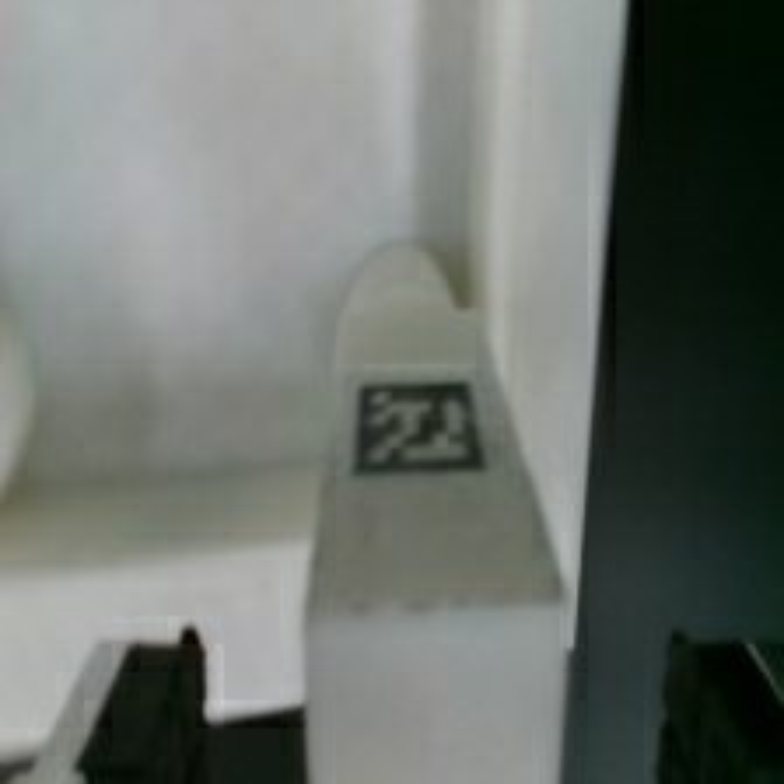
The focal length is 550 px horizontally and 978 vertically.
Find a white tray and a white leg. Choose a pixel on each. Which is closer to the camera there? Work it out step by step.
White tray: at (141, 316), depth: about 14.8 cm
White leg: at (439, 526), depth: about 7.7 cm
Compare the depths: 7.7 < 14.8
Closer to the camera: white leg
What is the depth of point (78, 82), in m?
0.135
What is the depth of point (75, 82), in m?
0.135
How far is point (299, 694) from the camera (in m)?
0.145
